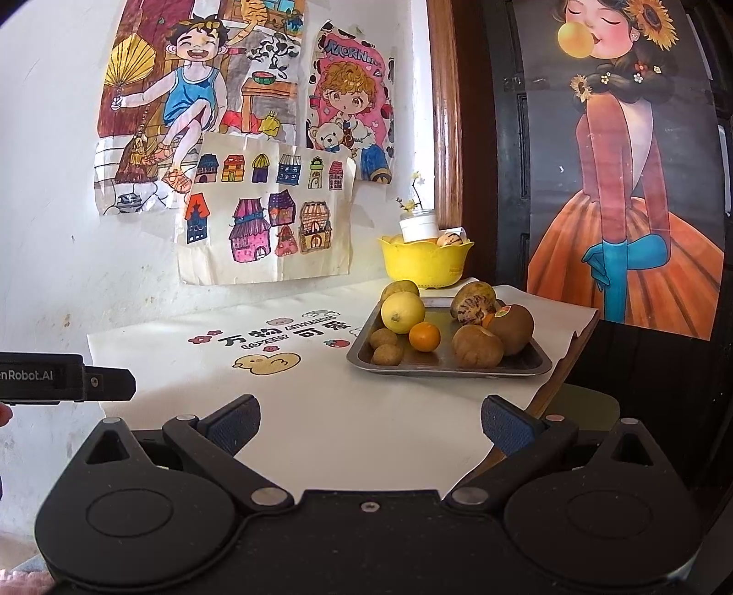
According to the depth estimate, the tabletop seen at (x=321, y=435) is 230 millimetres from the camera.
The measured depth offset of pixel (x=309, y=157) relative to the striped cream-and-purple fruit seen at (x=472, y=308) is 186 millimetres.
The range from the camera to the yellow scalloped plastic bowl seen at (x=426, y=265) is 678 millimetres.
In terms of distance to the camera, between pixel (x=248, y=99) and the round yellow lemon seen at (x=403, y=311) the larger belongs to pixel (x=248, y=99).
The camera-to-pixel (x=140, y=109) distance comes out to 369 millimetres.
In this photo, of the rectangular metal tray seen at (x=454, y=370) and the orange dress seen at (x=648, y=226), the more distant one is the orange dress.
